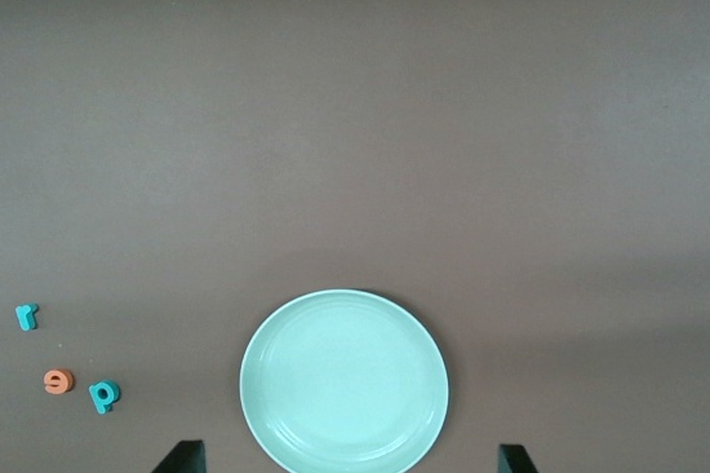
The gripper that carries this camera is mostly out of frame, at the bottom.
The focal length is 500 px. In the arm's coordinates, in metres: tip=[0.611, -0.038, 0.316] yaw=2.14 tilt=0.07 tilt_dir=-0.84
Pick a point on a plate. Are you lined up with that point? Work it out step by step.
Plate: pixel (344, 387)
Where the gripper would land: (396, 294)
Gap right in the image ≈ -0.053 m
Gap up in the image ≈ -0.092 m
Image right, in the arm's axes = (cos(yaw), sin(yaw)) = (cos(2.14), sin(2.14)) = (-0.539, 0.842)
Image up, in the arm's axes = (-sin(yaw), cos(yaw)) = (-0.842, -0.539)
Move = gap right × image right + gap up × image up = -0.053 × (-0.539, 0.842) + (-0.092) × (-0.842, -0.539) = (0.106, 0.005) m
Target = tip + move = (0.611, -0.038) + (0.106, 0.005) = (0.717, -0.033) m
Length of the move = √(0.106² + 0.005²) = 0.106 m
Lined up (within 0.02 m)? 0.106 ≥ 0.02, so no
